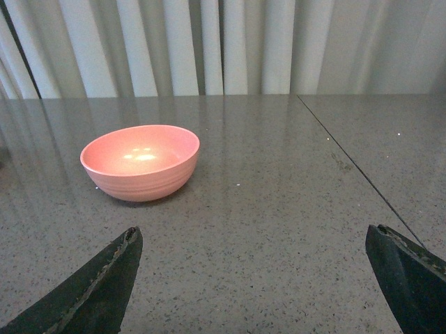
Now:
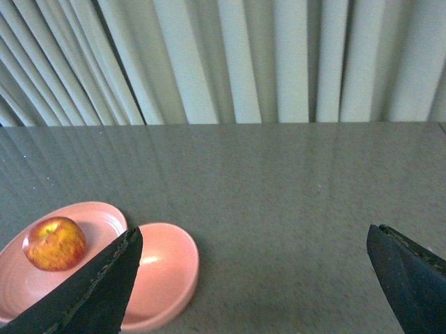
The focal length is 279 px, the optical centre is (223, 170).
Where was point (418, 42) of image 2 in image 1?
[272, 28]
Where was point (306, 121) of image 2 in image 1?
[197, 94]
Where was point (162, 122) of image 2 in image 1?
[58, 96]
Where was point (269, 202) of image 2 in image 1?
hidden
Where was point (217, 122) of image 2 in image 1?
[116, 95]
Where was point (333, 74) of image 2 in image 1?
[214, 51]
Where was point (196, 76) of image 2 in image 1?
[93, 48]
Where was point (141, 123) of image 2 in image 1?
[35, 97]
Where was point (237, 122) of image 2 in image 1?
[136, 95]
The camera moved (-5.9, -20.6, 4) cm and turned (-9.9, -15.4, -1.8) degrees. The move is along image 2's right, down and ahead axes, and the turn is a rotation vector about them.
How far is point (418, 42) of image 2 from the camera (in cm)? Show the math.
In image 1: (272, 28)
Lens distortion: small
Corrected for the turn = (272, 28) rotated by (9.9, 15.4, 1.8) degrees = (374, -55)
Shift in y = -55 - 42 = -97 px
Pixels from centre = -55 - 170 = -225 px
Depth = (focal length × move down - pixels from centre × move ahead) / shift = (279 × (-20.6) - (-225) × 4) / (-97) = (-5747.4 - (-900)) / (-97) = -4847.4 / (-97) = 50.0 cm
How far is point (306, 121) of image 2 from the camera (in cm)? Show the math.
In image 1: (197, 94)
Lens distortion: small
Corrected for the turn = (197, 94) rotated by (9.9, 15.4, 1.8) degrees = (277, 38)
Shift in y = 38 - 121 = -83 px
Pixels from centre = 38 - 170 = -132 px
Depth = (focal length × move down - pixels from centre × move ahead) / shift = (279 × (-20.6) - (-132) × 4) / (-83) = (-5747.4 - (-528)) / (-83) = -5219.4 / (-83) = 62.9 cm
